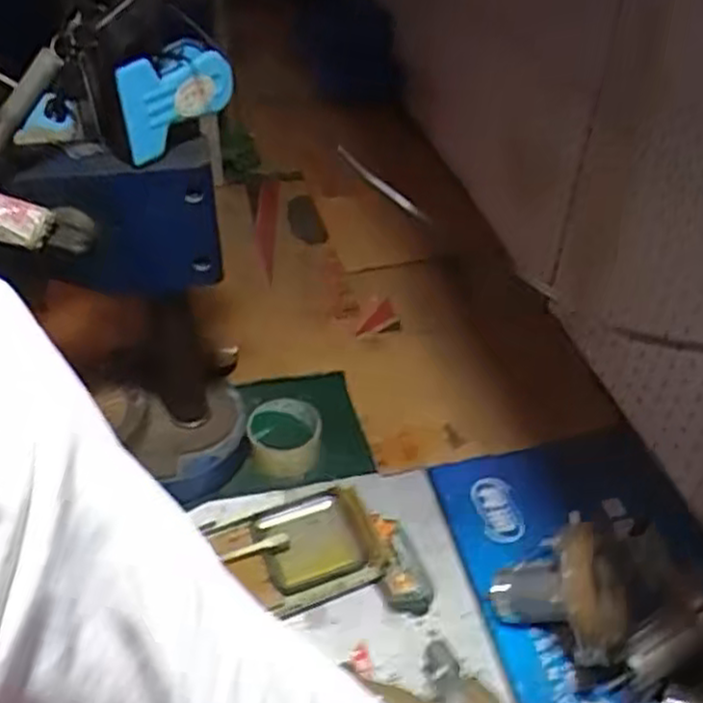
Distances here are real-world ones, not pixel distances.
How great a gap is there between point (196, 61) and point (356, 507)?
46.0 cm

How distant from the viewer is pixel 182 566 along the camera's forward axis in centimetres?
22.7

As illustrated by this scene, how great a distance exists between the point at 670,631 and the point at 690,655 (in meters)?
0.023

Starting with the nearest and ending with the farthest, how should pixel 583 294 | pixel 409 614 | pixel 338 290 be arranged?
1. pixel 409 614
2. pixel 583 294
3. pixel 338 290

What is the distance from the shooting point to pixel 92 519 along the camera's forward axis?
0.613 ft

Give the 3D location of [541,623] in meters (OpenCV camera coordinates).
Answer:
(0.175, 0.251, 0.688)

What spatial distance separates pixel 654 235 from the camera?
0.813 meters

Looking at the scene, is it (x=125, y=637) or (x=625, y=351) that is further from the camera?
(x=625, y=351)

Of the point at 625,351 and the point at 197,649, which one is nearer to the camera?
the point at 197,649

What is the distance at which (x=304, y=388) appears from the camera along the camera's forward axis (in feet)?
3.030

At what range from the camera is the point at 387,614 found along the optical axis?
0.708 metres

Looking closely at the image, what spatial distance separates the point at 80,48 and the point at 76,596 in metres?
0.495

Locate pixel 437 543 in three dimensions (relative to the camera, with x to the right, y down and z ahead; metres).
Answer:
(0.088, 0.196, 0.763)

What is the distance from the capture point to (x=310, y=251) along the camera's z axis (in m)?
1.134

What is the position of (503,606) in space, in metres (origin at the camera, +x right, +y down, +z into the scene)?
(0.141, 0.237, 0.693)

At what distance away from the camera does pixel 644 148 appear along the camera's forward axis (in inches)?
32.09

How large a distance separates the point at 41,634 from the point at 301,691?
9.6 cm

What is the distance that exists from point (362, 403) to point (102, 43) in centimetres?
59.6

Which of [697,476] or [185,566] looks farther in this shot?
[697,476]

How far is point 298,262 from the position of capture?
1144 mm

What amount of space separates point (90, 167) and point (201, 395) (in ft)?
0.923

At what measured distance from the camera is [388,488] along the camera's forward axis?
81.2cm

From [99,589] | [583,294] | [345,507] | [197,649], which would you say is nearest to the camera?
[99,589]
